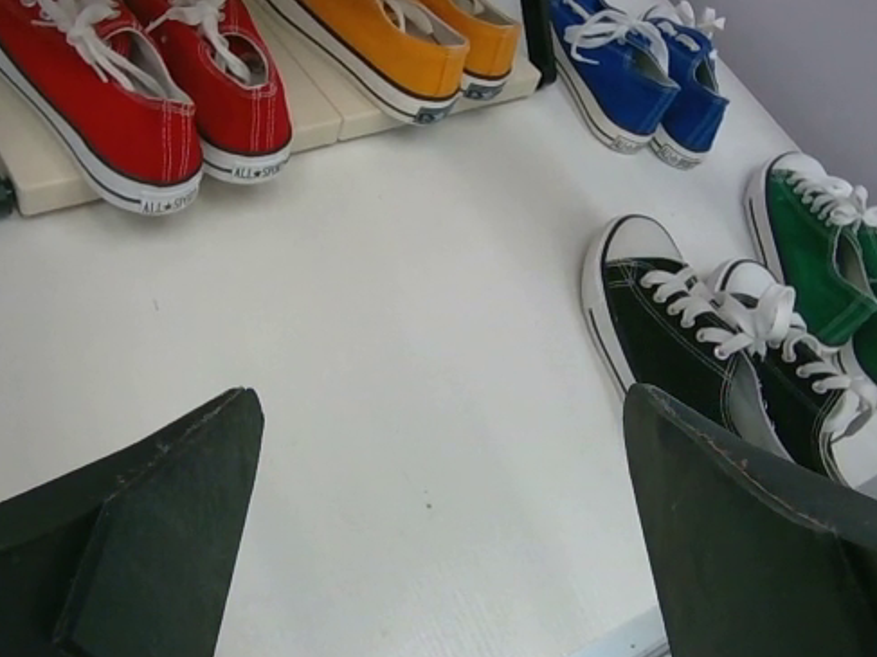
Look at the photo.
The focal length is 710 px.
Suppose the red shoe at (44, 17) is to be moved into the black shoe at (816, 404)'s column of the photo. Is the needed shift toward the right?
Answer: yes
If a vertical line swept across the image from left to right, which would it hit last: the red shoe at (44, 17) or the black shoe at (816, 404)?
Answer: the black shoe
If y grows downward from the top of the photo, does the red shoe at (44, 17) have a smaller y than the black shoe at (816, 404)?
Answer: yes
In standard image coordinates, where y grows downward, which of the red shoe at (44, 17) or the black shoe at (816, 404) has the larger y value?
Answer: the black shoe
